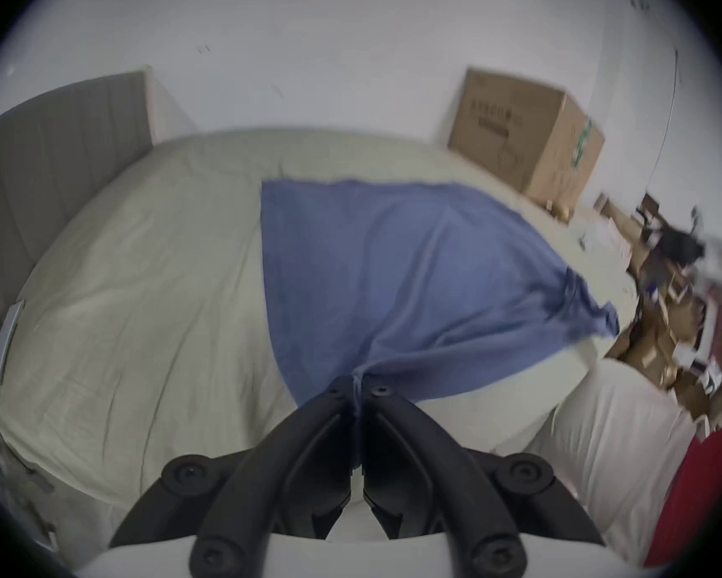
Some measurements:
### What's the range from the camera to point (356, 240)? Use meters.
0.314 m

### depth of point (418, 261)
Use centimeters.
30.5 cm

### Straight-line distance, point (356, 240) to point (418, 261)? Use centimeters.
8.7 cm

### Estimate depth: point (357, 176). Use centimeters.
46.5 cm

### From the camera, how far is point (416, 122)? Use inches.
39.4 in

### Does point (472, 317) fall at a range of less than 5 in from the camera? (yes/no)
no

